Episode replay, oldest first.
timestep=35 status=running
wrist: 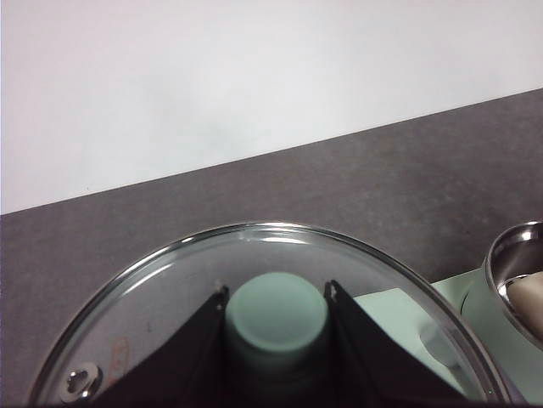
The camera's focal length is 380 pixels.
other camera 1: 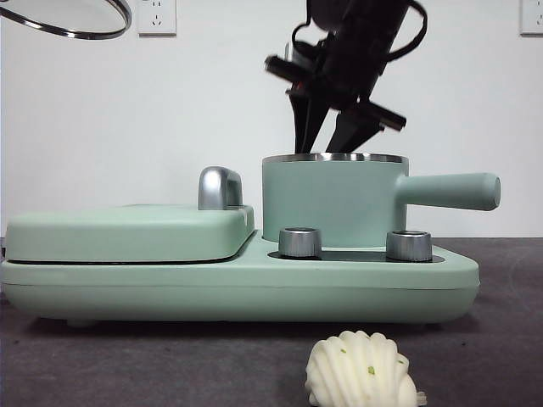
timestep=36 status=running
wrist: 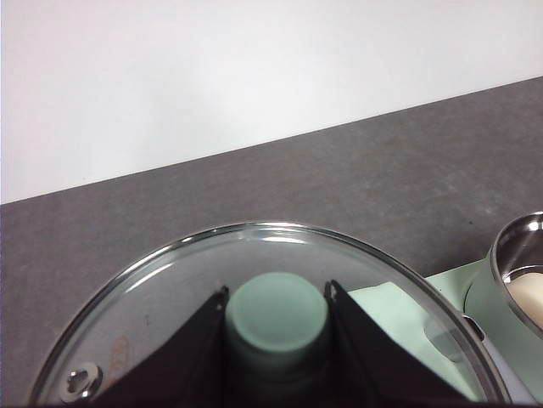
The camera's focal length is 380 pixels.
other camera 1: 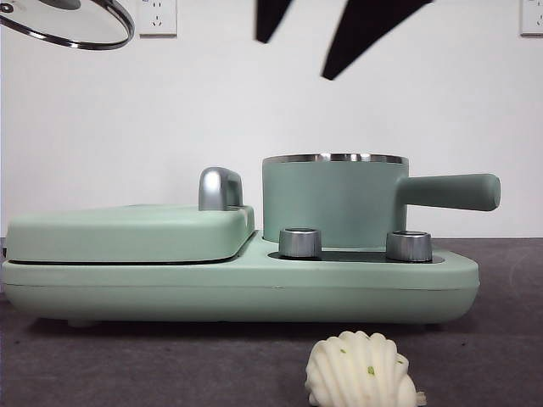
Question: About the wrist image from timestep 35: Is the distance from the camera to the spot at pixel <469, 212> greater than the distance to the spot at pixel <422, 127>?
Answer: nope

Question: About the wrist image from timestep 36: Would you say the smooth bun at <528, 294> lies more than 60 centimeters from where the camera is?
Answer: nope

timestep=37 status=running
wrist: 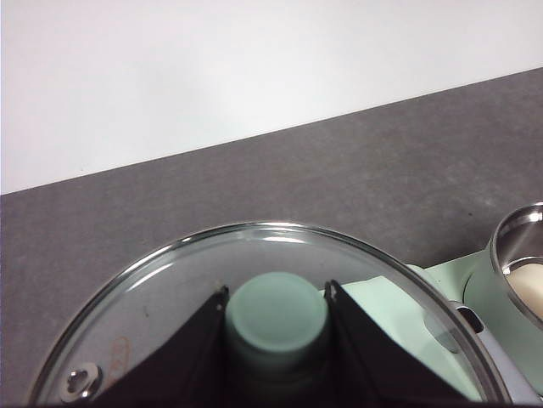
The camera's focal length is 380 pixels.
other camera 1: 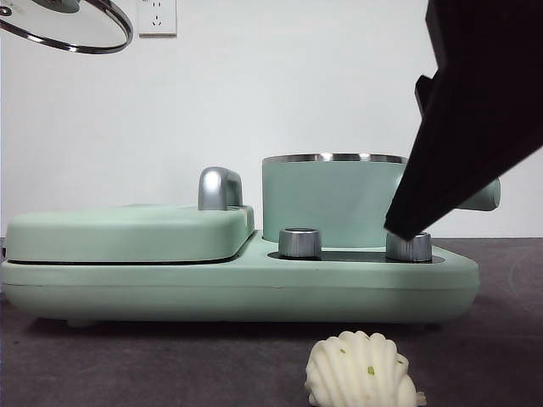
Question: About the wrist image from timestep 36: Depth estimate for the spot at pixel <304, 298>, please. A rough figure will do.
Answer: Roughly 11 centimeters.

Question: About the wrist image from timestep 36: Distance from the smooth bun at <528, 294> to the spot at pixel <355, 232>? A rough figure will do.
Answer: Somewhere around 24 centimeters.

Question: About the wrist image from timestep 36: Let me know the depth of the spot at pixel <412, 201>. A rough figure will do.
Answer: Close to 58 centimeters.

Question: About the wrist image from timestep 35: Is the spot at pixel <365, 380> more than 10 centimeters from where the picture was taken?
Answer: nope

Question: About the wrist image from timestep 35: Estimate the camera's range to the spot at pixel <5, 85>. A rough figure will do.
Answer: The spot at pixel <5, 85> sits about 52 centimeters away.

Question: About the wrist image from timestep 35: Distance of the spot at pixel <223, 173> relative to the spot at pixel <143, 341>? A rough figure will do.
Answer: They're about 54 centimeters apart.

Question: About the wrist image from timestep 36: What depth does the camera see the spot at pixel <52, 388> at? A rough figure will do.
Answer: It's roughly 13 centimeters from the lens.

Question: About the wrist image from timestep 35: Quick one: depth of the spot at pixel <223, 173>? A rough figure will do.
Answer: It's about 68 centimeters away.

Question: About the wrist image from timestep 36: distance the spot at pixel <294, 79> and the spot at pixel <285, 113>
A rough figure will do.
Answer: I'd say 6 centimeters.

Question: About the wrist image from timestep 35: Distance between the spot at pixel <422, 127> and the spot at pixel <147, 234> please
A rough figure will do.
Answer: Best guess: 55 centimeters.

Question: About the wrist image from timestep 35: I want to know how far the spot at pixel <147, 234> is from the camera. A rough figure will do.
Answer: That's 58 centimeters.

